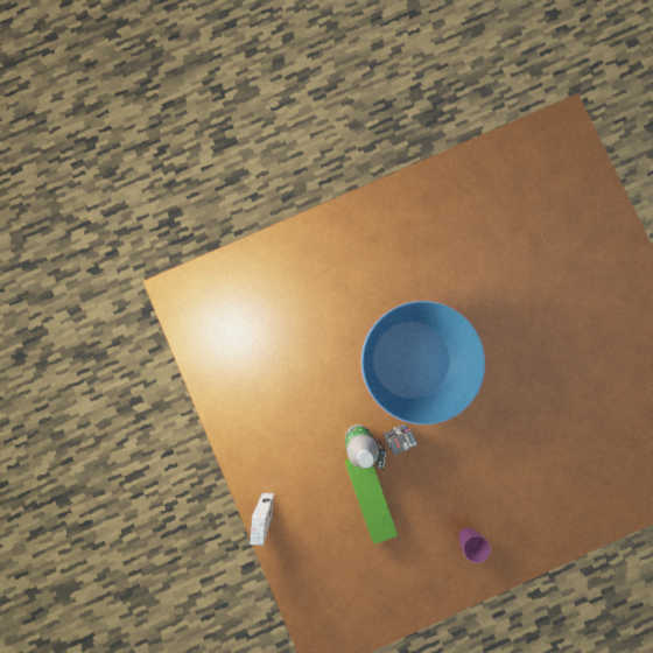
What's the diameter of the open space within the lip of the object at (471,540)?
6 cm
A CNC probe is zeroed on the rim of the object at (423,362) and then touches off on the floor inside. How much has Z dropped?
11 cm
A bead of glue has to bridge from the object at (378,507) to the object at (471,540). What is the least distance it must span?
15 cm
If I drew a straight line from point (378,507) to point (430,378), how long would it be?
32 cm
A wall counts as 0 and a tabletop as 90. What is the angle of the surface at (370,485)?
90 degrees
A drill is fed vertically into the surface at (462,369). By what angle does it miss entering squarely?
66 degrees
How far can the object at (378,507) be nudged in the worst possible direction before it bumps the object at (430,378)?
12 cm
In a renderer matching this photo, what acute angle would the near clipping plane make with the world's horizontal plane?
3 degrees
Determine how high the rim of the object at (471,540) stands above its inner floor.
4 cm
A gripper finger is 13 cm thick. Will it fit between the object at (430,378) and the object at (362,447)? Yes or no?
no
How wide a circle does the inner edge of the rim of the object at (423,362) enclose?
25 cm
